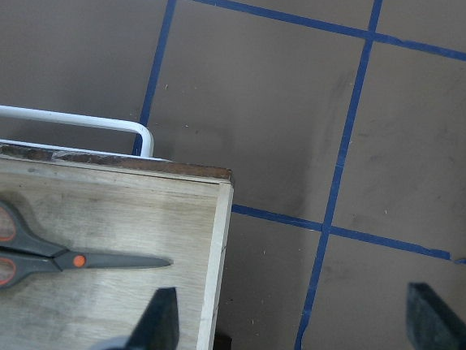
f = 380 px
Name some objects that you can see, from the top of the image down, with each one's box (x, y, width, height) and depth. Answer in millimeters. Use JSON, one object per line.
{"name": "wooden drawer", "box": [0, 145, 233, 205], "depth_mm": 354}
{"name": "black scissors", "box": [0, 201, 170, 89], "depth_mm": 337}

